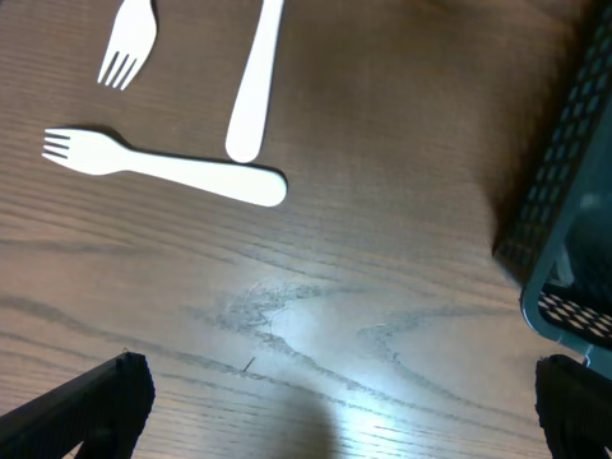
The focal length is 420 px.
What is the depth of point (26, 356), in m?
0.287
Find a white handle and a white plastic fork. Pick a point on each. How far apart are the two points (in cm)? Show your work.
White handle: pixel (249, 184), depth ≈ 26.9 cm
White plastic fork: pixel (133, 38), depth ≈ 25.7 cm
Gap across the image ≈ 11.5 cm
Depth gap = 26.9 - 25.7 = 1.2 cm
Straight-line distance = sqrt(gap across the image^2 + depth gap^2) = sqrt(11.5^2 + 1.2^2) = 11.6 cm
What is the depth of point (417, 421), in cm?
29.1
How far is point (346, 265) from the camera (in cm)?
27.7
